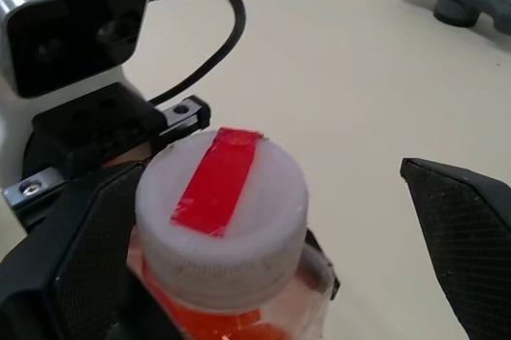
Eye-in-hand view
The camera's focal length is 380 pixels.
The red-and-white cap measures four centimetres across.
